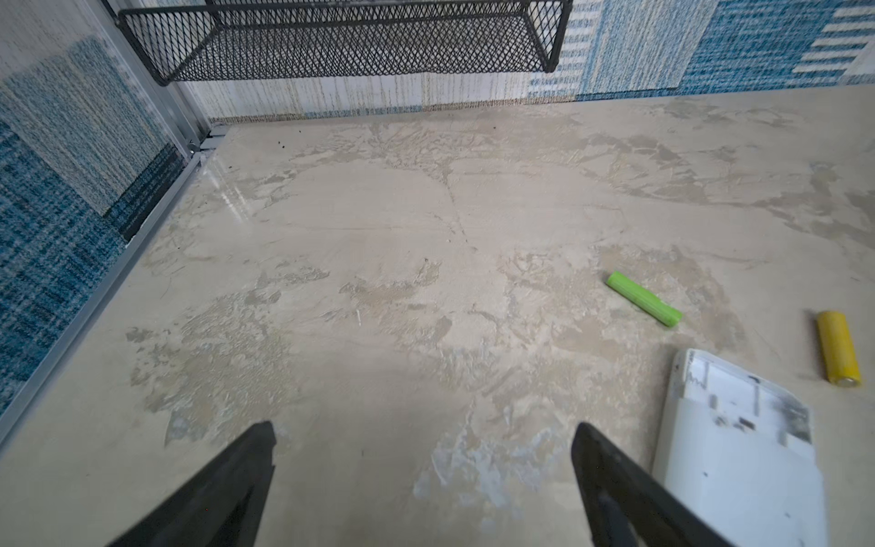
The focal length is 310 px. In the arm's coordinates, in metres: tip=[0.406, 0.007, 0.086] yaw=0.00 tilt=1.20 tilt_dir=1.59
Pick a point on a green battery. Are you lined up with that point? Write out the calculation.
Green battery: pixel (621, 283)
Going straight down, the gripper lands at: (425, 484)
Error right in the picture ~ 0.131 m
Error up in the picture ~ 0.099 m
Picture right, in the arm's axes = (cos(yaw), sin(yaw)) = (cos(0.00), sin(0.00)) = (1.000, 0.000)
Picture up, in the arm's axes = (-sin(yaw), cos(yaw)) = (0.000, 1.000)
Move = error right * picture right + error up * picture up = 0.131 * (1.000, 0.000) + 0.099 * (0.000, 1.000) = (0.131, 0.099) m
New position = tip + move = (0.406, 0.007) + (0.131, 0.099) = (0.537, 0.106) m
Length of the move = sqrt(0.131**2 + 0.099**2) = 0.164 m
Lined up (within 0.02 m)? 0.164 >= 0.02, so no
